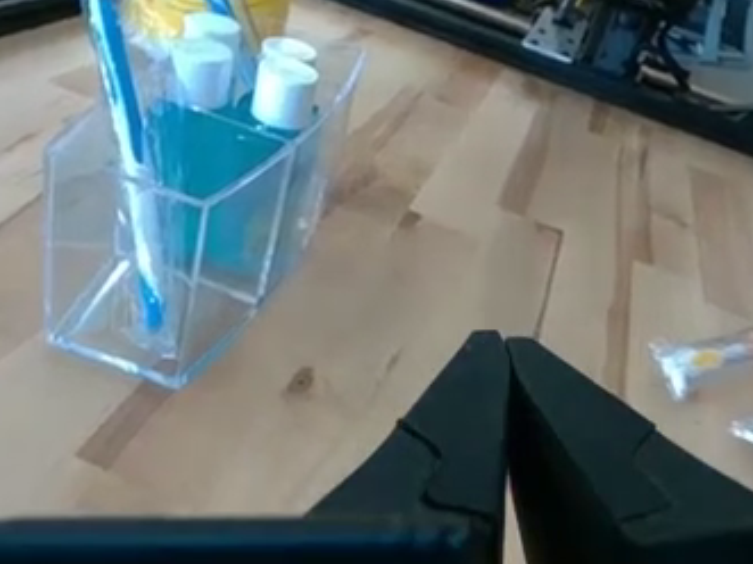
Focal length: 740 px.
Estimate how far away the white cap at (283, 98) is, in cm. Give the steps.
True size: about 2.7 cm
Endpoints: (278, 128), (291, 59)
Size in pixels = sqrt((291 - 278)^2 + (128 - 59)^2) = 70 px
Depth = focal length * true size / size in pixels = 740 * 2.7 / 70 = 28.5 cm
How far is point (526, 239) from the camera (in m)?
0.421
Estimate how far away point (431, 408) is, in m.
0.080
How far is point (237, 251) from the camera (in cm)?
29.2
